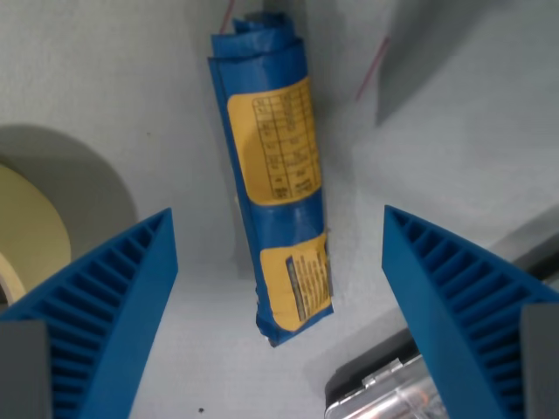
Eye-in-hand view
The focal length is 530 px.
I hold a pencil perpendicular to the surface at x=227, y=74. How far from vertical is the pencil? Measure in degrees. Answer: 31
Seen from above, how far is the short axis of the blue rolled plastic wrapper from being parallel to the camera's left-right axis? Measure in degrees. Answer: 7
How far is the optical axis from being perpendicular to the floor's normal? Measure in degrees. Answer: 63
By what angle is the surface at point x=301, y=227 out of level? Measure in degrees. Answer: 12
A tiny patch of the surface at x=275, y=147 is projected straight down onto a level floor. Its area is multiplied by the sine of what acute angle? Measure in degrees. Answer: 80
